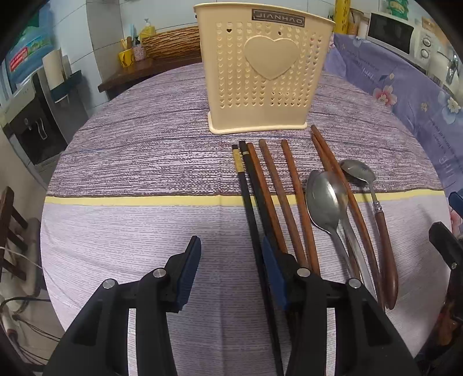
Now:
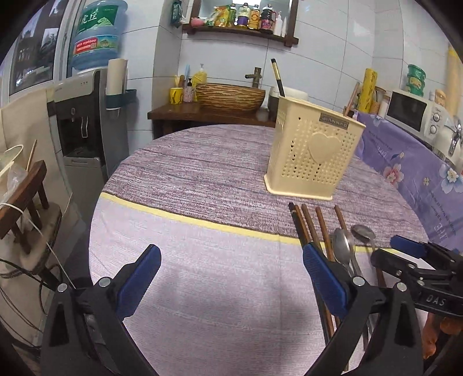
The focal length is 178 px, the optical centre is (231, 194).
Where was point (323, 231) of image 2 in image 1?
[292, 177]
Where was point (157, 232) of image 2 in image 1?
[83, 226]
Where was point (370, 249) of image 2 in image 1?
[369, 197]
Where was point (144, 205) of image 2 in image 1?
[74, 197]
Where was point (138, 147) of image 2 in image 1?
hidden
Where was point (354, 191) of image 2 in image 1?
[338, 114]
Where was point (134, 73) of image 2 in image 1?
[75, 55]
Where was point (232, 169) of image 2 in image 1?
[168, 116]
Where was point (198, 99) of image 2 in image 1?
[148, 53]
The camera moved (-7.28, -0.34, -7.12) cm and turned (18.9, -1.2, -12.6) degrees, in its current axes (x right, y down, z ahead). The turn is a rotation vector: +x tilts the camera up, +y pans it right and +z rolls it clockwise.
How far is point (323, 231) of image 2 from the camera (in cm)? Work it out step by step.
Match in image 1: (292, 177)
Lens distortion: too large to triangulate
Depth by eye ≈ 22.9 cm
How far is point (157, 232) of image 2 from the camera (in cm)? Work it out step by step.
Match in image 1: (83, 226)
Lens distortion: too large to triangulate
Depth by eye ≈ 19.8 cm
